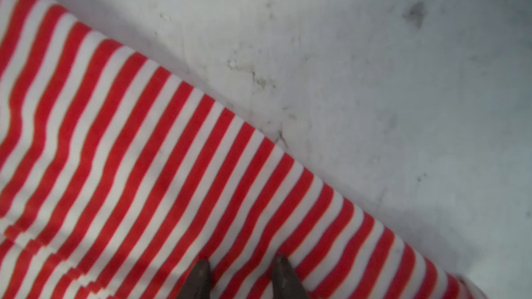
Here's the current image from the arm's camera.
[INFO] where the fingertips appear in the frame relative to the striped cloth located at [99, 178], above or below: below
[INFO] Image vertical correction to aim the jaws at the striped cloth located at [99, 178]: up
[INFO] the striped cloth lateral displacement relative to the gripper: left: 0.054 m
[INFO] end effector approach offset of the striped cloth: 0.008 m
